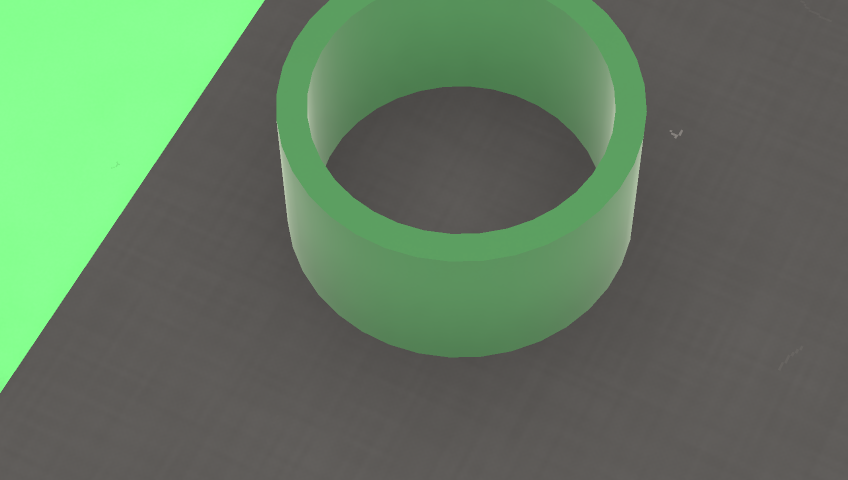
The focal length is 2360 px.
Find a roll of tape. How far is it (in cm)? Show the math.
Pixel: (474, 271)
Edge pixels: (283, 178), (637, 178)
Apparent size = 637 - 283 = 354 px
Actual size ~ 8.7 cm
Distance = focal length * actual size / apparent size = 2360 * 8.7 / 354 = 58.0 cm
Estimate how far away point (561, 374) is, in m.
0.597
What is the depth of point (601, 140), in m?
0.614
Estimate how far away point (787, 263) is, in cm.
61.3
